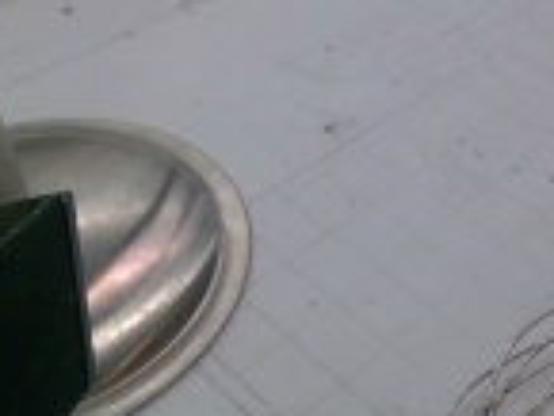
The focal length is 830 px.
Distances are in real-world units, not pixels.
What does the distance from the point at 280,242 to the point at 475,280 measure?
0.067 m

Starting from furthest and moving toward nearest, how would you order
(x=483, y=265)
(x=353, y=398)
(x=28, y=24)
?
(x=28, y=24) → (x=483, y=265) → (x=353, y=398)

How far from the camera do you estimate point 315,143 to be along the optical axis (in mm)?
322

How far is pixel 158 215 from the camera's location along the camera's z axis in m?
0.290

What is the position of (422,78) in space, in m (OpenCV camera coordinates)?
(0.063, -0.056, 0.351)

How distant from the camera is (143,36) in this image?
0.385 metres

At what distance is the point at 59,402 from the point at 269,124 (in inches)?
9.96

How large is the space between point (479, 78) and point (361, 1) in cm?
8.2

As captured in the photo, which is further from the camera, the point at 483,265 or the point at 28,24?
the point at 28,24

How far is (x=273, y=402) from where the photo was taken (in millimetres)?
239

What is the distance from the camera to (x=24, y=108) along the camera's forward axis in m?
0.349

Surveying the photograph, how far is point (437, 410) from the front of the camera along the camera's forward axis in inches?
9.14

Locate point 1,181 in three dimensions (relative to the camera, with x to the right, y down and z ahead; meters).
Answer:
(-0.079, -0.008, 0.257)

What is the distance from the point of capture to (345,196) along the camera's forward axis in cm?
29.9

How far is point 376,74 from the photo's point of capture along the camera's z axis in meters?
0.354

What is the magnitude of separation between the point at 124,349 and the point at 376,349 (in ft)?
0.241

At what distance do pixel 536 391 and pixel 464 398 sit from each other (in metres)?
0.022

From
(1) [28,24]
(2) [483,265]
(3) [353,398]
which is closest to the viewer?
(3) [353,398]

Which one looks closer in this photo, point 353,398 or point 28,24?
point 353,398

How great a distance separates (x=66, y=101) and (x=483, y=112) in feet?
0.556

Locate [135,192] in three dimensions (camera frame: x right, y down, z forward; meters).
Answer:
(-0.047, -0.006, 0.298)

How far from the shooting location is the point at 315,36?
0.378 metres
